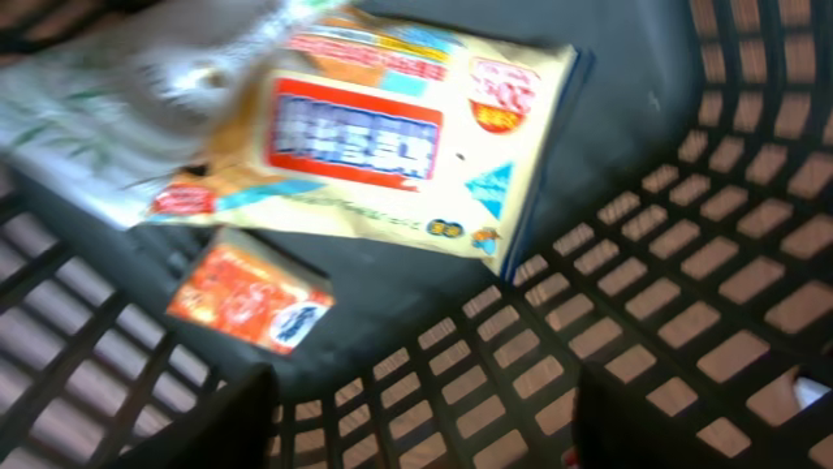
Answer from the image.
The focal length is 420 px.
How would the fingertips need to move, in millimetres along the camera axes x right, y down, z forward, to reach the yellow wipes pack? Give x, y, z. (-19, -78, 111)
Estimate the offset from the camera to the small orange tissue packet in millimetres, expressed along x right, y down, z forward. (-89, 32, 227)
